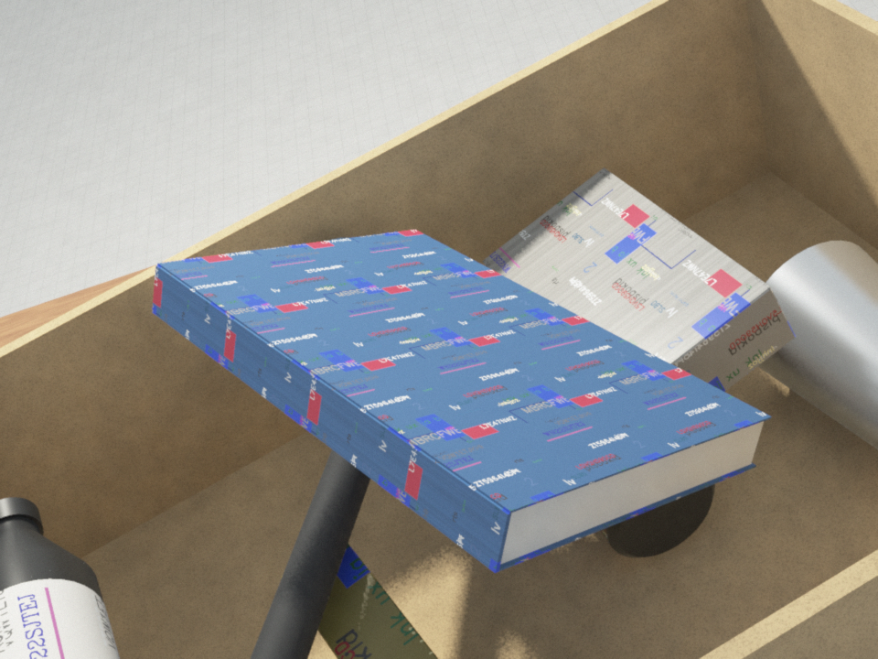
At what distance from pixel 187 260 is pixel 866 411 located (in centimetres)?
35.1

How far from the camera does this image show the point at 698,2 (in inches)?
29.39

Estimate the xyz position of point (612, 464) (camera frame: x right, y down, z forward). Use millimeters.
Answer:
(67, 52, 467)

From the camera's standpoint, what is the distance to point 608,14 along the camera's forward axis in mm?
2792

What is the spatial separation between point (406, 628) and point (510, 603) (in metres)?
0.110

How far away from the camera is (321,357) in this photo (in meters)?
0.513

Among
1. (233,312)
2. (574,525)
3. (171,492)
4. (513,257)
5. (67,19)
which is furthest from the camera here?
(67,19)

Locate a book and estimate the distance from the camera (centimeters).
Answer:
(460, 387), 50.8 centimeters

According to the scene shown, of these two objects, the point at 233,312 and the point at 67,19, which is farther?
the point at 67,19

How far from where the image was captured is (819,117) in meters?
0.751

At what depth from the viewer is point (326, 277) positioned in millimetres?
598

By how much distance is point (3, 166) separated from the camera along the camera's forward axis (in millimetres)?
3168

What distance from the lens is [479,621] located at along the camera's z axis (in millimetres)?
663

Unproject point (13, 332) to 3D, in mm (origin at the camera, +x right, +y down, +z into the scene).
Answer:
(-356, 3, 1003)

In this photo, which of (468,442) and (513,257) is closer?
(468,442)

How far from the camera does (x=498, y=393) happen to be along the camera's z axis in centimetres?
50.9

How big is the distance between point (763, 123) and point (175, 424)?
44.4 centimetres

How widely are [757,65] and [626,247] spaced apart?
20.7 centimetres
